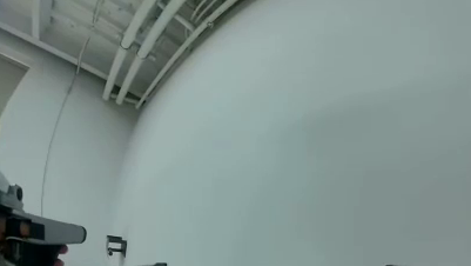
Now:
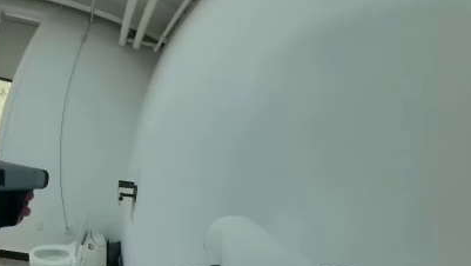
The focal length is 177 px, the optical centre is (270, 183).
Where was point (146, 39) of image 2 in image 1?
[129, 96]
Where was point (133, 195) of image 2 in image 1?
[122, 251]
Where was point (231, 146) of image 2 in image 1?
[232, 205]
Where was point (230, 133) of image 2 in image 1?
[230, 195]
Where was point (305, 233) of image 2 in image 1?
[296, 259]
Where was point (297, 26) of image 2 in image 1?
[273, 113]
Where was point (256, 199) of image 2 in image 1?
[258, 242]
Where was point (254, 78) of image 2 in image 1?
[244, 152]
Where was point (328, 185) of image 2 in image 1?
[306, 226]
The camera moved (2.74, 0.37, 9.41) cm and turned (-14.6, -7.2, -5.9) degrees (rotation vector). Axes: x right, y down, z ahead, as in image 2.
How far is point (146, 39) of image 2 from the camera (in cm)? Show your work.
Same point in image 1: (129, 96)
Lens distortion: too large to triangulate
Depth: about 140.4 cm
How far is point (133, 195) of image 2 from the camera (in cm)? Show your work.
Same point in image 1: (122, 251)
Lens distortion: too large to triangulate
Depth: about 89.6 cm
